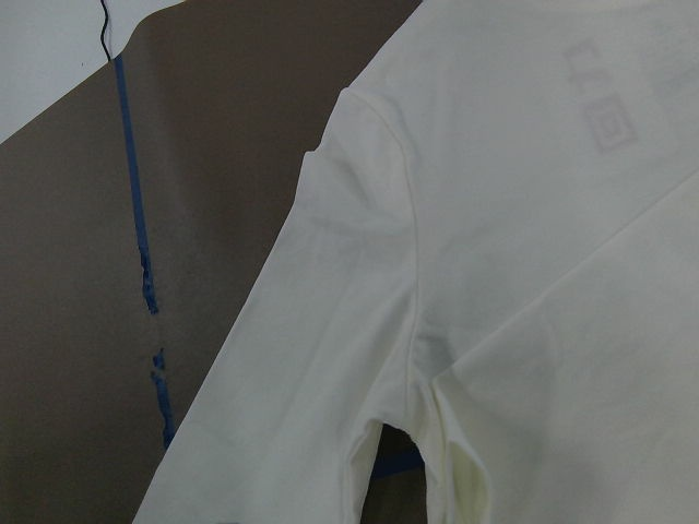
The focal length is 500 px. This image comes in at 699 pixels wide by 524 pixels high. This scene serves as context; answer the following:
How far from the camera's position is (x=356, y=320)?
0.301m

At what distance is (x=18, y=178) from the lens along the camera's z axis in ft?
1.627

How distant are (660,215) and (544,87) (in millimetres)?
94

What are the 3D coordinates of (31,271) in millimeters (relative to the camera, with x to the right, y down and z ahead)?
(-290, 10, 457)

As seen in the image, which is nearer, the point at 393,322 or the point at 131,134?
the point at 393,322

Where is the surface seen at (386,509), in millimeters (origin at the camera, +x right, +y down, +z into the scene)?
(19, 133, 269)

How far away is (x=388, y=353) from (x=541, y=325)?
8.4 cm

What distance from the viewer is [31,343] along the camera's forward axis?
435 mm

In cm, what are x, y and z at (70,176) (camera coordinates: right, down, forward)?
(-25.5, -7.6, 45.9)

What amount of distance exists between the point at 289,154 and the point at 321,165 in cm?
2.9

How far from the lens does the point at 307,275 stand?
1.061 ft

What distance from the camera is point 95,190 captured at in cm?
43.8

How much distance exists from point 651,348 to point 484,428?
86 mm

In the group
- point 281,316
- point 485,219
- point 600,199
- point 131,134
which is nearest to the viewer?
point 600,199

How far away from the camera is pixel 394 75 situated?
12.89 inches

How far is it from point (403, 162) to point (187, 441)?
231 millimetres

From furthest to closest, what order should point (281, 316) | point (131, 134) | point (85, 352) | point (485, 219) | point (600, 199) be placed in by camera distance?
point (131, 134) > point (85, 352) > point (281, 316) > point (485, 219) > point (600, 199)

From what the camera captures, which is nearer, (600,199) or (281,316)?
(600,199)

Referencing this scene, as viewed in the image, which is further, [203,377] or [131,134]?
[131,134]

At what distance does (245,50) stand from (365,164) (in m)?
0.154

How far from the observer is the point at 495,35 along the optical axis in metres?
0.301

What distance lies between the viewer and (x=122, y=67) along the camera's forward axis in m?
0.457

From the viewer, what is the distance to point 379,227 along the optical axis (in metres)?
0.308
